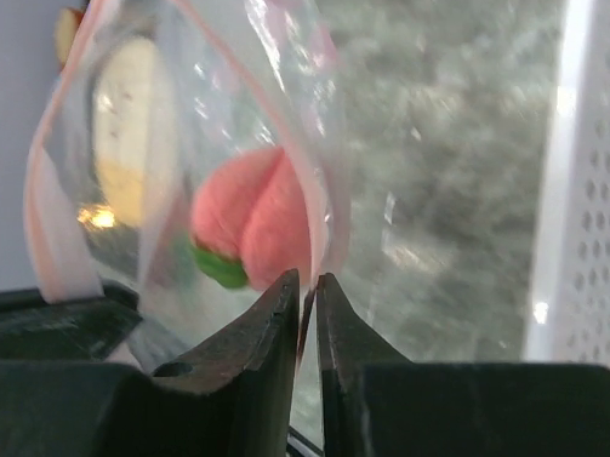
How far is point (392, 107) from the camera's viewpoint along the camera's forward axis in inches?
12.29

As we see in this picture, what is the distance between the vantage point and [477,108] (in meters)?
0.271

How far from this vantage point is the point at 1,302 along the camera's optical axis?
0.142 m

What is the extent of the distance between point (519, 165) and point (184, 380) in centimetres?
23.7

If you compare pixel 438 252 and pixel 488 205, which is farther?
pixel 438 252

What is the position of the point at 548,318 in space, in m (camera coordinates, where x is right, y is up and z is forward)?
(0.088, -0.033, 0.169)

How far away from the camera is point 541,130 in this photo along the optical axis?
24.7 cm

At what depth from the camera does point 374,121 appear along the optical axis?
32.3cm

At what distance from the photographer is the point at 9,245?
2.146 feet

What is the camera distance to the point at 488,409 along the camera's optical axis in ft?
0.104

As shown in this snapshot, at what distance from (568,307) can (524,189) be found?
99mm

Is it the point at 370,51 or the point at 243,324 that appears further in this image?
the point at 370,51

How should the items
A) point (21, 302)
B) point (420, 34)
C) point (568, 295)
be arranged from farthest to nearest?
point (420, 34), point (568, 295), point (21, 302)

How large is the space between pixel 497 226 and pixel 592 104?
11.3 centimetres

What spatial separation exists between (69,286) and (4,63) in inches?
23.08

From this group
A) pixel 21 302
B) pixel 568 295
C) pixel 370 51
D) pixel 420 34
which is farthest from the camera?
pixel 370 51

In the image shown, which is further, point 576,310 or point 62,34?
point 62,34

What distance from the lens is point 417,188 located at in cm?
30.3

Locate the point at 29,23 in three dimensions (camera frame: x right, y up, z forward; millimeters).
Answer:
(-348, 259, 607)

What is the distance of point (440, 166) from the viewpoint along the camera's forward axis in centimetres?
29.0

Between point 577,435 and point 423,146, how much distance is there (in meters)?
0.281

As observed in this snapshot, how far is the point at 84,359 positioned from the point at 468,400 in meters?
0.144

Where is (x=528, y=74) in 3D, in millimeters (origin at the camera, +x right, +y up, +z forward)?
(120, 83, 249)
